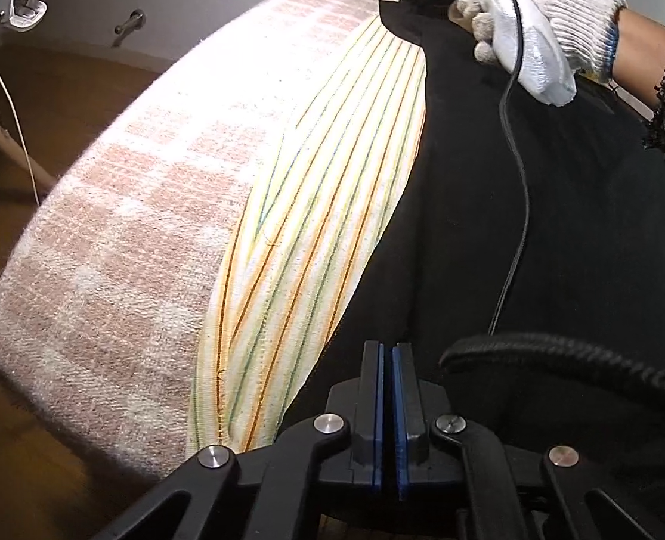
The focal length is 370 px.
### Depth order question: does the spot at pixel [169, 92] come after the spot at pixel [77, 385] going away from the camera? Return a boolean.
True

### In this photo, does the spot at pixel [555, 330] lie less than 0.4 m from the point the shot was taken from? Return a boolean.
True

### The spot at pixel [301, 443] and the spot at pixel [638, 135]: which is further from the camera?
The spot at pixel [638, 135].

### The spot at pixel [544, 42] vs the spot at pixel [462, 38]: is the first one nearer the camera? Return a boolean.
True

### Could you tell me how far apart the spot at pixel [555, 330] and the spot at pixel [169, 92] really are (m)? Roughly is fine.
0.26 m.

